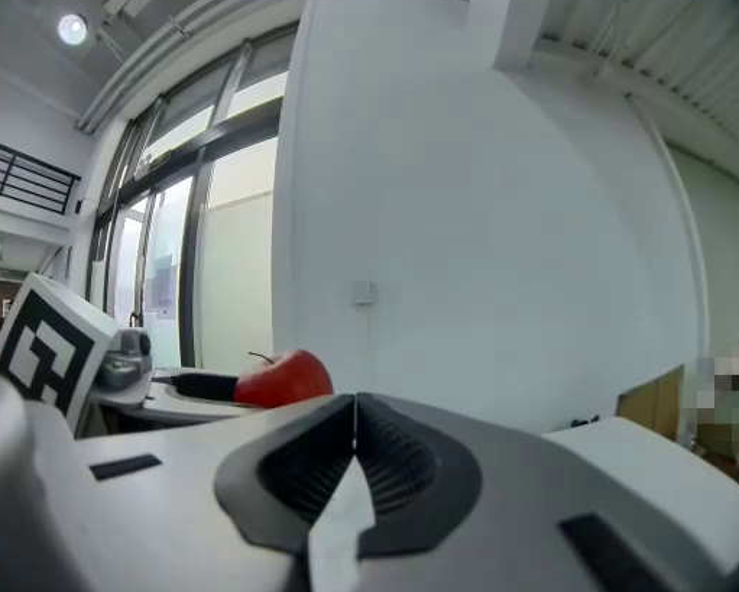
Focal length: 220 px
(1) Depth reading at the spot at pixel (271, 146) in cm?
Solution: That's 126.7 cm.
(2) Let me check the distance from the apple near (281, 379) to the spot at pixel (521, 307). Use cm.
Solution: My estimate is 79.9 cm.
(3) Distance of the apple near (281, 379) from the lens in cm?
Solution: Estimated at 14.3 cm.
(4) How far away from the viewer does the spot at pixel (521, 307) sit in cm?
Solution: The spot at pixel (521, 307) sits about 68.1 cm away.
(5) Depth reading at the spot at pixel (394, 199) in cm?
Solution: 76.3 cm from the camera.
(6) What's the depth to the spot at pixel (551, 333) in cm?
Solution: Looks like 65.7 cm.
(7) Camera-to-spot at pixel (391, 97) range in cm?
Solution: Approximately 78.0 cm.
